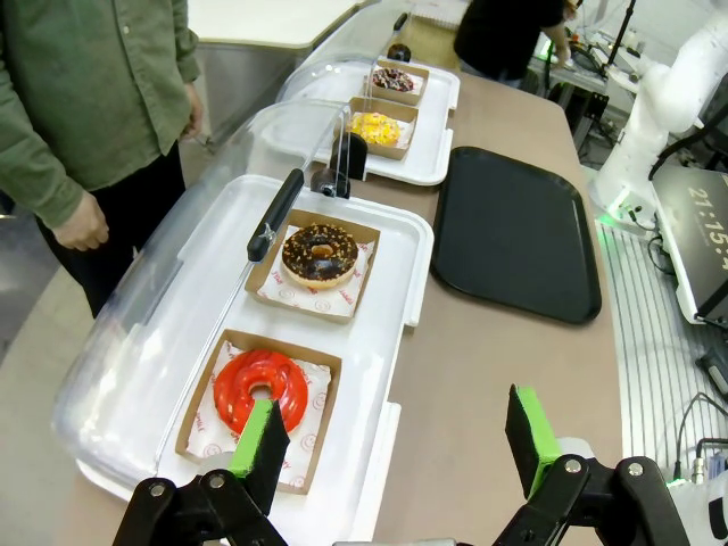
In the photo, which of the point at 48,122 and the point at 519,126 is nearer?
the point at 48,122

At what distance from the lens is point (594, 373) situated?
1.565 ft

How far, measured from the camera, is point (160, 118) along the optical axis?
621mm

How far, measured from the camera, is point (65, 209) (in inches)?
19.93

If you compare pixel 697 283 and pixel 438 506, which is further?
pixel 697 283

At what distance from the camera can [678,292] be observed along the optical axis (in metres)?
0.746

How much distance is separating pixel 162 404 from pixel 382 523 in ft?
0.841

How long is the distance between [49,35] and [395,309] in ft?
1.953

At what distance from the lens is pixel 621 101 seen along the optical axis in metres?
2.505

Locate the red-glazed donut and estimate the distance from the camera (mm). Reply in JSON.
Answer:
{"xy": [262, 388], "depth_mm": 391}

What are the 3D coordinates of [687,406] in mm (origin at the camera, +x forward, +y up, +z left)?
(591, -245, -623)

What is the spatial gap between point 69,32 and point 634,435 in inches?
41.68

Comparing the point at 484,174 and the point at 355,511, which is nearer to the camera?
the point at 355,511

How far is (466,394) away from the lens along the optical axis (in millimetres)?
445

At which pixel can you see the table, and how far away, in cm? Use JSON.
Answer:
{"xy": [477, 377], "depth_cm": 45.9}

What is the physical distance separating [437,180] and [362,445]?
42.0cm

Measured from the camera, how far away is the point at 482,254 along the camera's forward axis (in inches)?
22.73

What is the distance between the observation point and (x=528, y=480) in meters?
0.103

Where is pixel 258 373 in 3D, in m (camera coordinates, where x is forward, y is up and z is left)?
(0.385, -0.092, 0.102)

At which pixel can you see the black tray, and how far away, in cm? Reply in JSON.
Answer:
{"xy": [519, 234], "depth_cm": 61.4}
